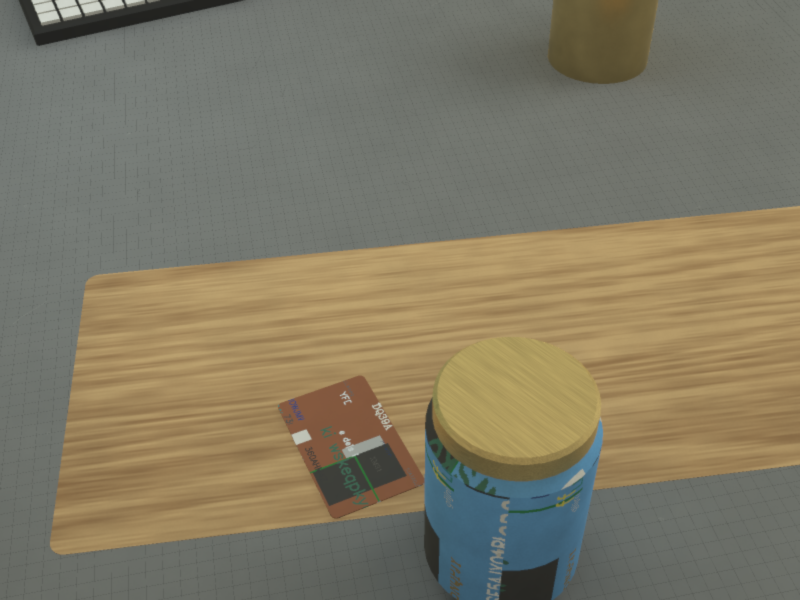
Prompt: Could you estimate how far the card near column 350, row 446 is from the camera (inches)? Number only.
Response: 21.5

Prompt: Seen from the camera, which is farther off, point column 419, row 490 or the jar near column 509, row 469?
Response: point column 419, row 490

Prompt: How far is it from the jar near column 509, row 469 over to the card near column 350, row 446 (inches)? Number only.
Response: 6.6

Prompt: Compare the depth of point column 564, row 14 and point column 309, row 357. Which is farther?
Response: point column 564, row 14

